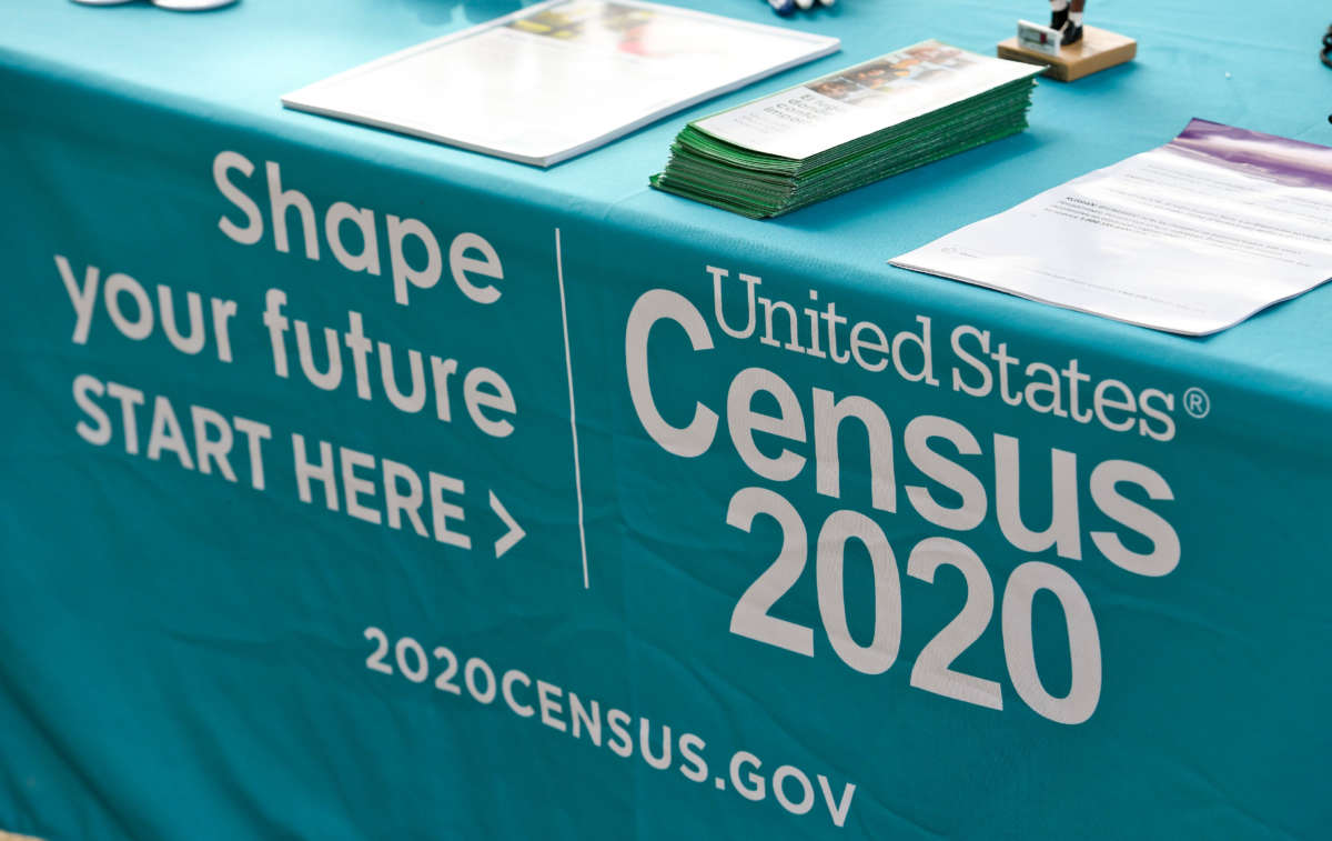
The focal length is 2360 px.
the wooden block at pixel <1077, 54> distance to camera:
64.5 inches.
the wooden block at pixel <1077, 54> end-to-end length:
3.7 inches.
